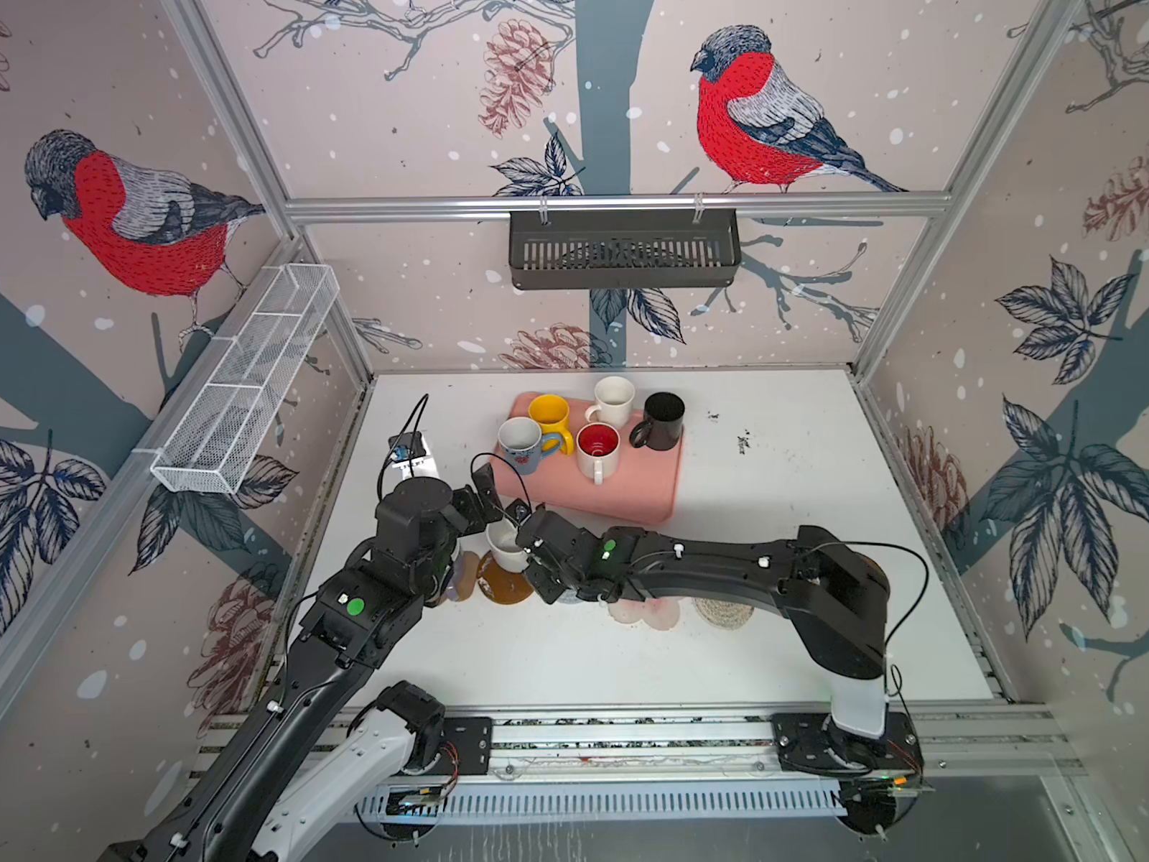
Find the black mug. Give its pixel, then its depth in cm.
(661, 427), 104.3 cm
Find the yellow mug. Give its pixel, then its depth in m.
(552, 411), 1.059 m
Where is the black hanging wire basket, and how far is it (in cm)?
(549, 251), 96.3 cm
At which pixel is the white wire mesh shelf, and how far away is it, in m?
(212, 447), 0.709 m
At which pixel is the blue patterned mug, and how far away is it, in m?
(521, 461), 0.984 m
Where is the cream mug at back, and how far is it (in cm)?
(614, 395), 109.7 cm
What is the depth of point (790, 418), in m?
1.15
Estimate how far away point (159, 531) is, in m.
0.69
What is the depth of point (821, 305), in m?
1.15
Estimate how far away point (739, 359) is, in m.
1.26
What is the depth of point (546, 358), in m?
1.26
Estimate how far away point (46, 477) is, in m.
0.55
